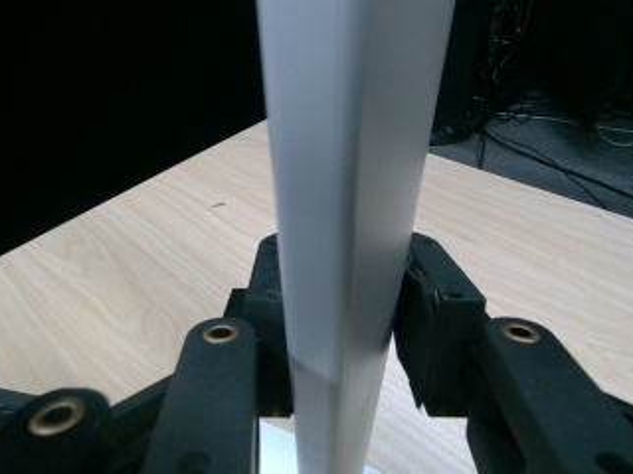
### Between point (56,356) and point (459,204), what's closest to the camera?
point (56,356)

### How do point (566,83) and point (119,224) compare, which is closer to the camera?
point (119,224)

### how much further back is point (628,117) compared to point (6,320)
1444 millimeters

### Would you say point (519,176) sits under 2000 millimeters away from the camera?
yes

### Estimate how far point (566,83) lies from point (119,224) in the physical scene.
1828 millimeters

